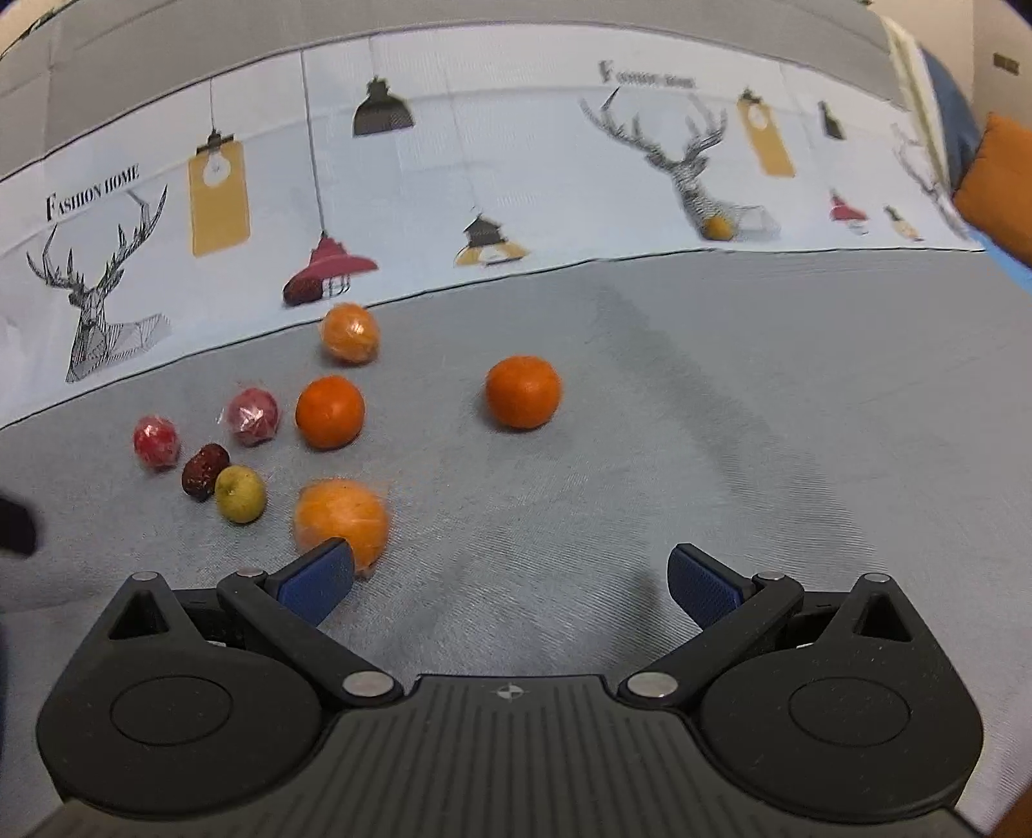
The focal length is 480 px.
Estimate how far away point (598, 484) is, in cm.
20.1
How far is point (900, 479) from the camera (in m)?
0.19
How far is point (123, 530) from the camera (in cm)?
18.6
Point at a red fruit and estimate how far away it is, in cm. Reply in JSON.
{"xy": [155, 440], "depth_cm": 21.7}
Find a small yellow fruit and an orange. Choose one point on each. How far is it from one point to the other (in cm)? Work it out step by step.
Small yellow fruit: at (238, 484), depth ≈ 18.8 cm
Orange: at (524, 388), depth ≈ 22.2 cm
Gap in the image plane ≈ 13.4 cm
Depth gap = 22.2 − 18.8 = 3.4 cm
Distance = √(gap in the image plane² + depth gap²) = √(13.4² + 3.4²) = 13.8 cm
